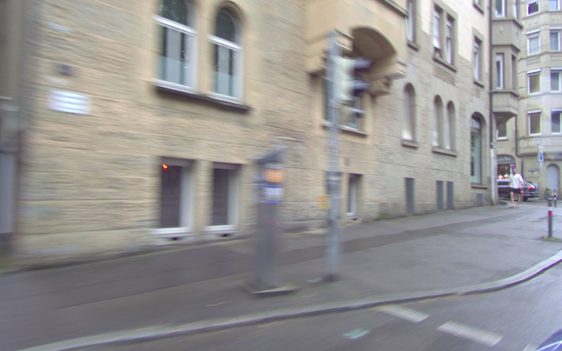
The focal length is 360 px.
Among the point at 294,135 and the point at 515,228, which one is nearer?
the point at 294,135

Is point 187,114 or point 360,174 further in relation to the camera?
point 360,174

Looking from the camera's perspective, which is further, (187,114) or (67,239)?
(187,114)

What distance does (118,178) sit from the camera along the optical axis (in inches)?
223

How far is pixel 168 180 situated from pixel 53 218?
2277mm

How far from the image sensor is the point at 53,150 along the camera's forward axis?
500 centimetres

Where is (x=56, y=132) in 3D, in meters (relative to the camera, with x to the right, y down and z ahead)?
(-3.26, -0.61, 5.03)

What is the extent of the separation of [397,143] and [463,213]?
166 inches

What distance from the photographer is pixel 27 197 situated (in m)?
4.72

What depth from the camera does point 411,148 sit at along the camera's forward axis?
12584 mm

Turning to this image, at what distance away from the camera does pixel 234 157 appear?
24.0ft

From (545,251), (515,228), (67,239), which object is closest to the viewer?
(67,239)

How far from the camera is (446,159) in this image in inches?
567

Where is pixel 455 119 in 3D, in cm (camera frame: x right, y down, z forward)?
(702, -217, 1541)

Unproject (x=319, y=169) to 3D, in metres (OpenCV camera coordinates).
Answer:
(0.94, -0.14, 9.21)

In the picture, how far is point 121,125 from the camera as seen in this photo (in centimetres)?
572

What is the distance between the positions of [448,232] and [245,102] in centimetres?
586

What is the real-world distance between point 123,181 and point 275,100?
3.87 metres

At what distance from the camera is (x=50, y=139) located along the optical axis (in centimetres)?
497

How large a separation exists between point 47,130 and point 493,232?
1002 cm

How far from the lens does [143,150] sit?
19.6ft

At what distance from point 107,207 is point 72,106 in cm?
156

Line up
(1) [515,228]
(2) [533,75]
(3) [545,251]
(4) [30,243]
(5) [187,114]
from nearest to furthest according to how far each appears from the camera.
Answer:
(4) [30,243]
(5) [187,114]
(3) [545,251]
(1) [515,228]
(2) [533,75]
